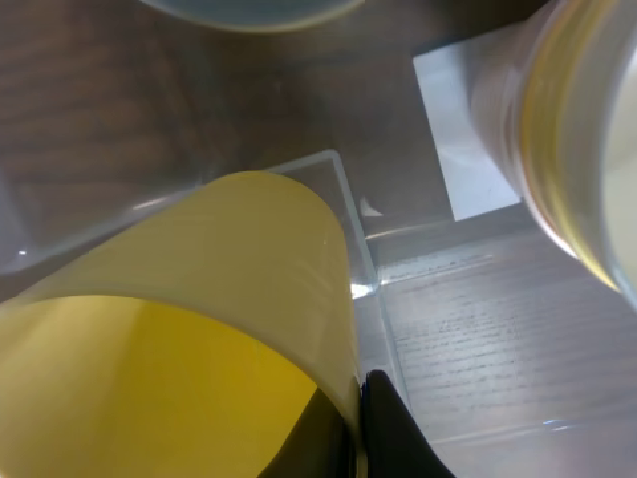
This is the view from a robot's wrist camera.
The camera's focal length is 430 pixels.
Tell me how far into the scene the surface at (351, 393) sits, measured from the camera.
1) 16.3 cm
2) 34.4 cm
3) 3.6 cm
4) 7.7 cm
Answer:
4
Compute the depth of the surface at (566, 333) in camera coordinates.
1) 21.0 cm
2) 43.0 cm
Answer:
1
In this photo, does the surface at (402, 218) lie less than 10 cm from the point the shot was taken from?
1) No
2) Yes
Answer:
1
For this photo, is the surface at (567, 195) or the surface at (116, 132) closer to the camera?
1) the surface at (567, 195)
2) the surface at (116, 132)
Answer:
1
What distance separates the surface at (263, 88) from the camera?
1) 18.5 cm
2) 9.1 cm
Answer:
1
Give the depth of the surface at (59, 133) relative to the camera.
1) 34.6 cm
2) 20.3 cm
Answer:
2
